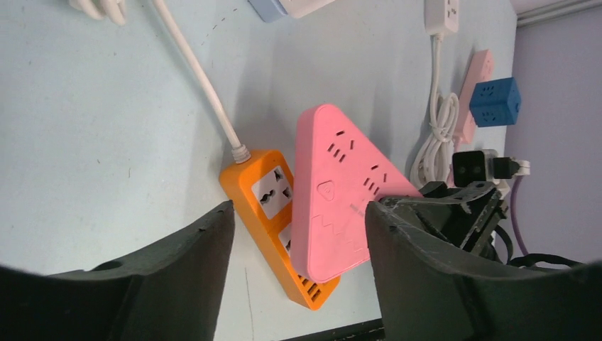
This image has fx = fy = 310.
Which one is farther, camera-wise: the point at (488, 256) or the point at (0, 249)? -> The point at (488, 256) is farther.
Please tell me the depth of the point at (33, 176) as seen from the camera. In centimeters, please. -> Depth: 17.6 centimetres.
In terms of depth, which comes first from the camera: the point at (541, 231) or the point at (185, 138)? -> the point at (185, 138)
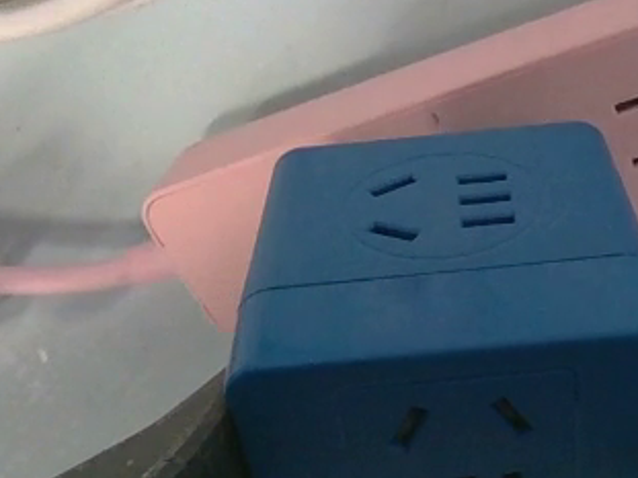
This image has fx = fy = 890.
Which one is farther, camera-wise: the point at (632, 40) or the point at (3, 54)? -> The point at (3, 54) is farther.
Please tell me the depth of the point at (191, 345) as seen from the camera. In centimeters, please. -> Depth: 25.2 centimetres.
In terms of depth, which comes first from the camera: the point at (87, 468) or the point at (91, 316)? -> the point at (87, 468)
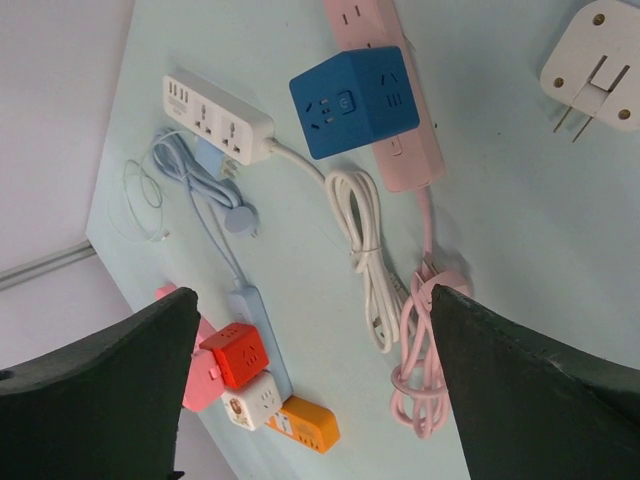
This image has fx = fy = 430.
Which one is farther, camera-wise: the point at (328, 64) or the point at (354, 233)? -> The point at (354, 233) is farther.
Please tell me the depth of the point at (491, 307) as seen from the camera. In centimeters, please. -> Depth: 35.9 centimetres.
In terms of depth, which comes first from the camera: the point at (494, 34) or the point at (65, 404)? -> the point at (65, 404)
